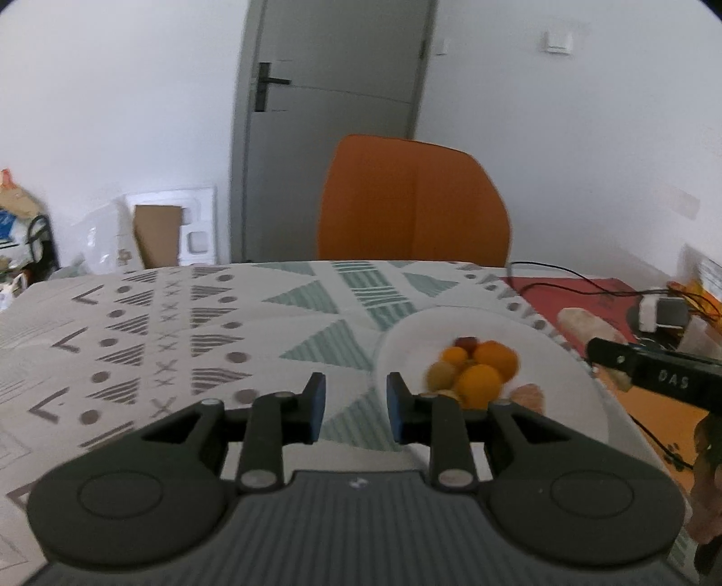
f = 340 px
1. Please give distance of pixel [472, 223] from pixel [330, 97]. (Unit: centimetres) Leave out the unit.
104.2
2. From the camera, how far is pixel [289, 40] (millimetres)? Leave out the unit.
1127
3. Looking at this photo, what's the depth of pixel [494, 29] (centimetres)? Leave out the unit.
90.1
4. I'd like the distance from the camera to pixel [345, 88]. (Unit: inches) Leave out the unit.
52.6
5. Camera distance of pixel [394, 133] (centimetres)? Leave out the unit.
153.3
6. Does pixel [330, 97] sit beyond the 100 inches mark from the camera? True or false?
False
